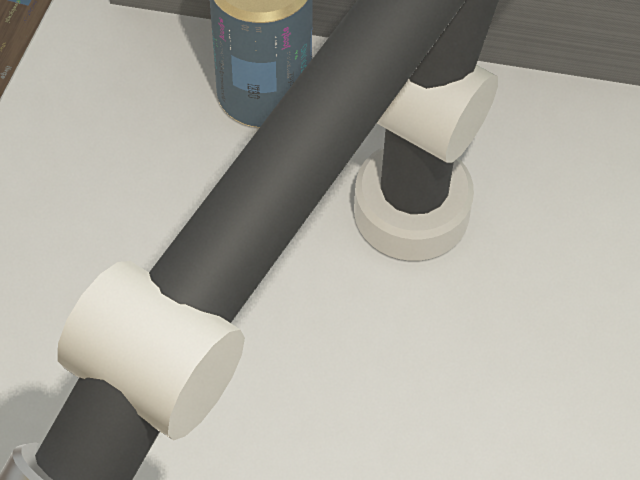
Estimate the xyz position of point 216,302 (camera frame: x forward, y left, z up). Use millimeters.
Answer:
(688, 47, -29)

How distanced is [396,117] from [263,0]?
13.0 cm

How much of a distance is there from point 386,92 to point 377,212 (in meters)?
0.229

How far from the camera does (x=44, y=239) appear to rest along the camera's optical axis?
3.252 feet

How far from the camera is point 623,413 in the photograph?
3.060ft

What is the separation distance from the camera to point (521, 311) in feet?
3.178

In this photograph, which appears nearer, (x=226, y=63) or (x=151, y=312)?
(x=151, y=312)

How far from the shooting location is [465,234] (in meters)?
0.998

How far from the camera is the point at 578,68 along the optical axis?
105.9 cm

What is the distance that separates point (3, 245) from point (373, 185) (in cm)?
24.6

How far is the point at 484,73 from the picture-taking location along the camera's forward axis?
86.9 cm

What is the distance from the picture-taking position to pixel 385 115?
879 mm

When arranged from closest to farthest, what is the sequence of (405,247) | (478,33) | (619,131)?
(478,33) < (405,247) < (619,131)

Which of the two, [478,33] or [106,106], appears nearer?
[478,33]

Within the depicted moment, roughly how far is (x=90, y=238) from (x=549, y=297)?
0.992 feet

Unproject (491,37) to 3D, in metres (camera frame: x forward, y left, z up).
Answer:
(1.048, -0.119, 0.141)

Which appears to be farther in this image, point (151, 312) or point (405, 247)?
point (405, 247)

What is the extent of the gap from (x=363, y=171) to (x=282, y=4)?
122 mm

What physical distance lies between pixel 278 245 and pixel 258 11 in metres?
0.269

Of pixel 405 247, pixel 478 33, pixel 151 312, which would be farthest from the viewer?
pixel 405 247

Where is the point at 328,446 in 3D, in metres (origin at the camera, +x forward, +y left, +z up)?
(0.919, -0.005, -0.126)

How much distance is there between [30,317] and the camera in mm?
961

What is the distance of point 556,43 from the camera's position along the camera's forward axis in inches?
40.96
